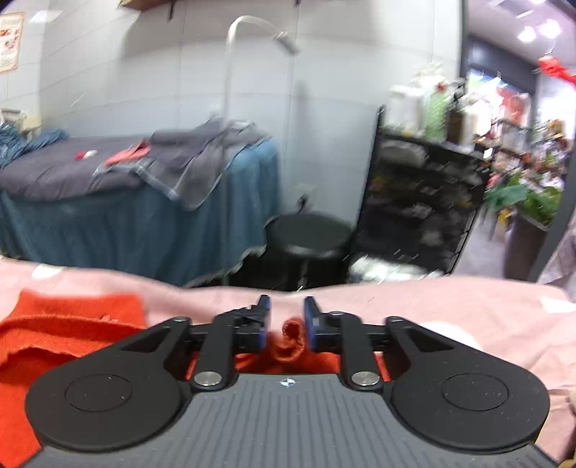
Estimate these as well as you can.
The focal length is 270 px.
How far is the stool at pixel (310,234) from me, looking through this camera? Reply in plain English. The estimated depth of the stool at pixel (310,234) from the camera is 890 millimetres.
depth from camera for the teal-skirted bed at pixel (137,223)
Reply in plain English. Measured from the camera, the teal-skirted bed at pixel (137,223) is 680 millimetres away.
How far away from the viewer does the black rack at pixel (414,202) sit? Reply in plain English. In camera coordinates, the black rack at pixel (414,202) has a depth of 758 millimetres.
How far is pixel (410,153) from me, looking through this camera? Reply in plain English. Measured from the camera, pixel (410,153) is 695 millimetres away.
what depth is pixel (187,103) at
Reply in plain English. Pixel (187,103) lies at roughly 1218 millimetres from the camera.
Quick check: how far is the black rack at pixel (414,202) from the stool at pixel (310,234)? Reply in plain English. The distance of the black rack at pixel (414,202) from the stool at pixel (310,234) is about 355 millimetres.
